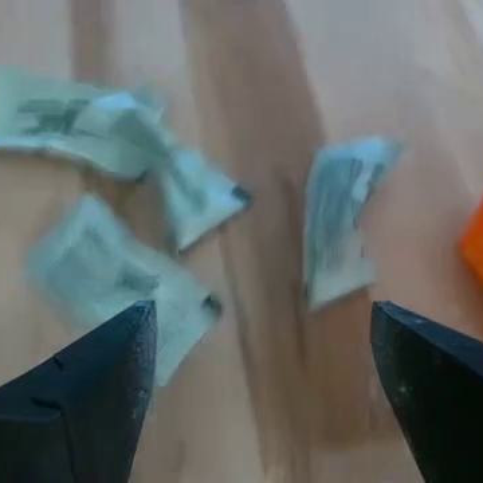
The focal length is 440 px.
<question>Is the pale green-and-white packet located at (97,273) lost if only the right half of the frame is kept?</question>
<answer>yes</answer>
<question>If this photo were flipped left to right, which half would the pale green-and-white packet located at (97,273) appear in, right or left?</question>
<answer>right</answer>
